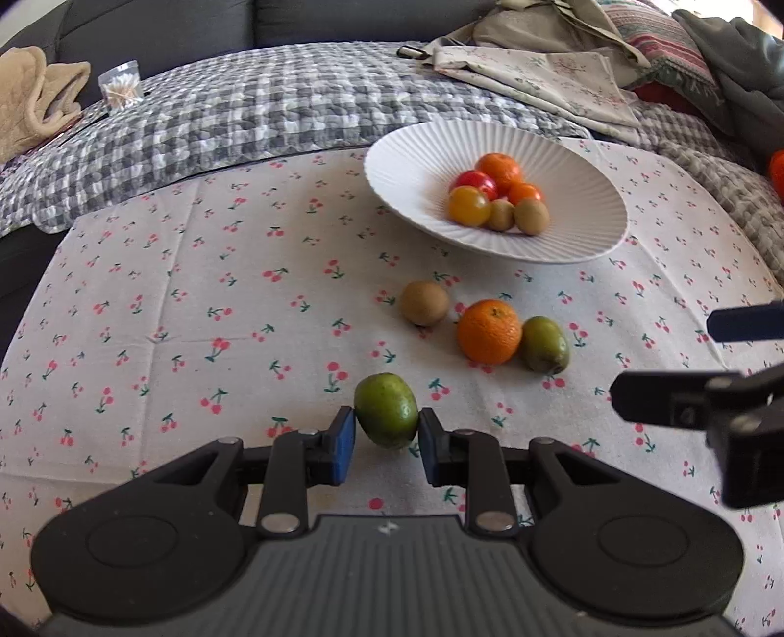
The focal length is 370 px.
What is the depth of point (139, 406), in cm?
18.2
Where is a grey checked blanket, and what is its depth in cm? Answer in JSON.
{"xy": [244, 111], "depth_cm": 33.0}
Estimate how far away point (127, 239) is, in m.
0.279
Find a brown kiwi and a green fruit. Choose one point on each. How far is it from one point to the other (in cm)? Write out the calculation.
Brown kiwi: pixel (426, 304), depth ≈ 20.6 cm
Green fruit: pixel (386, 408), depth ≈ 14.6 cm
Gap in the image plane ≈ 5.2 cm
Depth gap = 20.6 − 14.6 = 6.0 cm
Total distance = √(gap in the image plane² + depth gap²) = √(5.2² + 6.0²) = 7.9 cm
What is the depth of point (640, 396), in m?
0.100
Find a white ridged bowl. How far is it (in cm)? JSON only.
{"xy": [405, 177], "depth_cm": 27.9}
